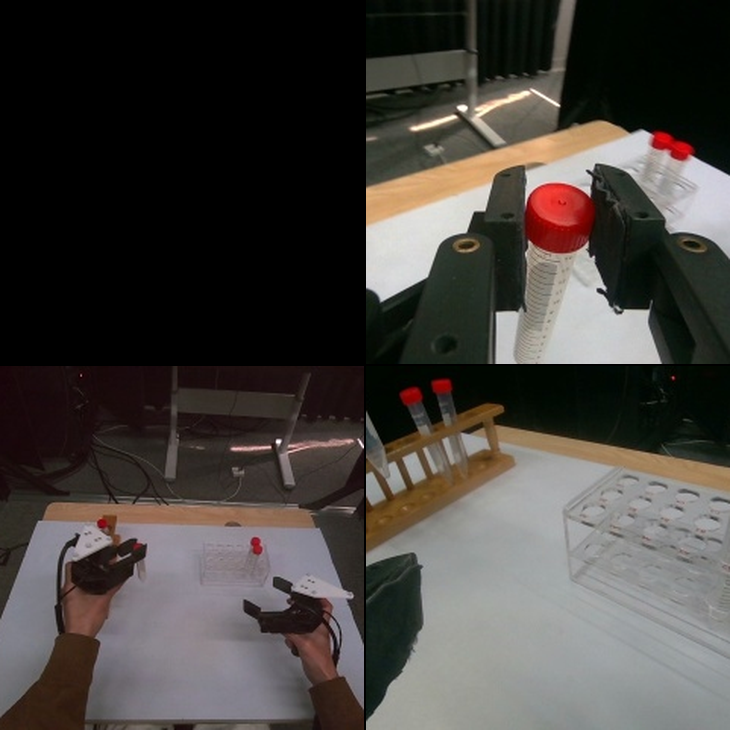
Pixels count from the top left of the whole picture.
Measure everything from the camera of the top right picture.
**How much distance separates the camera from the red-capped tube at column 550, row 266, in cm?**
10.0

**How much distance separates the camera from the surface at column 552, row 181, in cm?**
47.9

**How much distance separates the camera from the surface at column 468, row 308, in cm?**
5.2

**How much distance separates the camera from the surface at column 447, row 229, in cm?**
37.4

**How much distance separates the camera from the surface at column 624, row 135, in cm?**
66.6

**How much distance separates the camera from the surface at column 520, row 38, in cm?**
235.4

